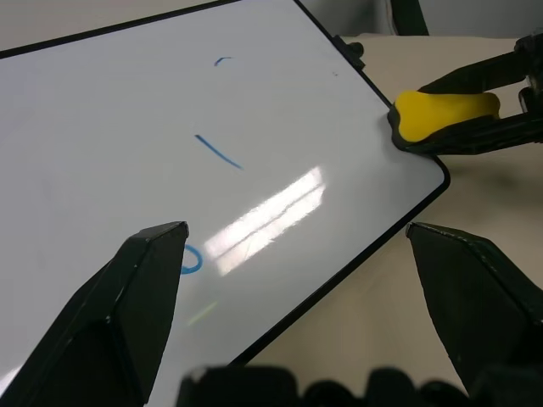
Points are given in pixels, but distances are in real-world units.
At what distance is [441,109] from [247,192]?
0.135 metres

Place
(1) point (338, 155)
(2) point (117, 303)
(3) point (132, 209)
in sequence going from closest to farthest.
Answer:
(2) point (117, 303), (3) point (132, 209), (1) point (338, 155)

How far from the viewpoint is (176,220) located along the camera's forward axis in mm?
163

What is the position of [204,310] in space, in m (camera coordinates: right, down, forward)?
(-0.030, 0.047, 0.148)

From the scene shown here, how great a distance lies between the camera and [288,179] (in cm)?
19.0

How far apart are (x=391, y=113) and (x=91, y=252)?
19.5cm

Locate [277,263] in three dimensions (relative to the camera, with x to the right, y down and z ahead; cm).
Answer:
(0.3, 2.9, 16.6)

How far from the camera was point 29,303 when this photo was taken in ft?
0.437

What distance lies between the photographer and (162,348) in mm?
81

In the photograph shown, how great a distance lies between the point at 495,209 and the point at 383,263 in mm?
100

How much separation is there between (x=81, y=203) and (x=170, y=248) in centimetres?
8.9

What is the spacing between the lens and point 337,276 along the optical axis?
0.557 feet

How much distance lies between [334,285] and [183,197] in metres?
0.089

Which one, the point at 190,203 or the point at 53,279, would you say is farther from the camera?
the point at 190,203

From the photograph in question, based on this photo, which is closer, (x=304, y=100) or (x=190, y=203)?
(x=190, y=203)

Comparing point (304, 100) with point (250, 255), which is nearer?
point (250, 255)

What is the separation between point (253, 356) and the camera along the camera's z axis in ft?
0.478

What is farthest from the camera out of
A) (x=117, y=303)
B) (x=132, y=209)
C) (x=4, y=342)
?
(x=132, y=209)

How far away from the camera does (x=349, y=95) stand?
23.4 centimetres

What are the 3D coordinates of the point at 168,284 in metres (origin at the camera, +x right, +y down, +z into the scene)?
(-0.027, 0.021, 0.087)

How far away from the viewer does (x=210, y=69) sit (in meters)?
0.210

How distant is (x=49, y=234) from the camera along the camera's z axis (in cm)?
14.5

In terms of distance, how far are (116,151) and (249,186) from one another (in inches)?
2.79
